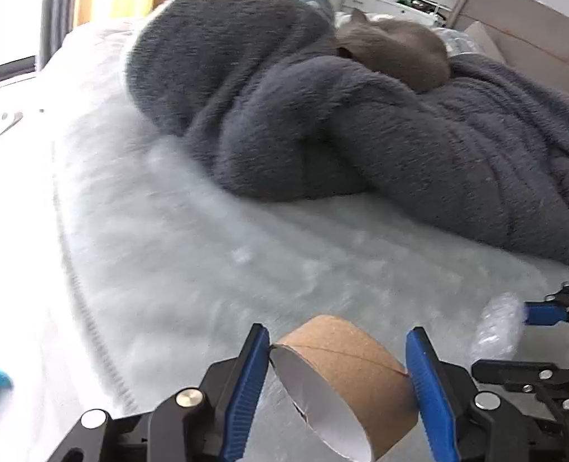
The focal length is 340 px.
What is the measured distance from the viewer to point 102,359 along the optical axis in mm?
172

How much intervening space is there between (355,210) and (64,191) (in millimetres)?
281

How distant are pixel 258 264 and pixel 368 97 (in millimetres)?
149

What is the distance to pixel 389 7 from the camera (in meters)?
1.81

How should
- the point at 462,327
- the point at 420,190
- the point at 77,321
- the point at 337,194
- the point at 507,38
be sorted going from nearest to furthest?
the point at 77,321 → the point at 462,327 → the point at 420,190 → the point at 337,194 → the point at 507,38

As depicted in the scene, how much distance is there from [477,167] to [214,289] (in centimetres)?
26.4

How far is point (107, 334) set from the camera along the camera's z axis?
0.18m

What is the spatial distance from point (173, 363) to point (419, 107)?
0.930 ft

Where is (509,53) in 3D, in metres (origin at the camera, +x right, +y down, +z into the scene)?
(1.163, -0.996, 1.374)

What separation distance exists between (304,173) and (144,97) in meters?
0.17

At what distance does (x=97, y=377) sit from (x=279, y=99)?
21.7 cm

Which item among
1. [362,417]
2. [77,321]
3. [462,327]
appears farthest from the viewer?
[462,327]

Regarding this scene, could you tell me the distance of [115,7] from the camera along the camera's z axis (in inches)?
49.73

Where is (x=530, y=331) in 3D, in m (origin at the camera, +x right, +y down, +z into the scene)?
(0.209, 0.087, 0.230)

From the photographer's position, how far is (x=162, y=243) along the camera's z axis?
228 mm

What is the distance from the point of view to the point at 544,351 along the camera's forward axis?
213 millimetres

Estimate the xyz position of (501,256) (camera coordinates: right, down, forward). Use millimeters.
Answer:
(233, 26, 318)

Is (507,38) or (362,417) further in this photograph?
(507,38)

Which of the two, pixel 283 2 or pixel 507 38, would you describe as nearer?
pixel 283 2

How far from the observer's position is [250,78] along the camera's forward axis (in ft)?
0.87

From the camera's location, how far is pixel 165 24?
247 mm

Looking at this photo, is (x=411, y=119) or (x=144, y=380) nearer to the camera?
(x=144, y=380)

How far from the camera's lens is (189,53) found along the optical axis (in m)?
0.26
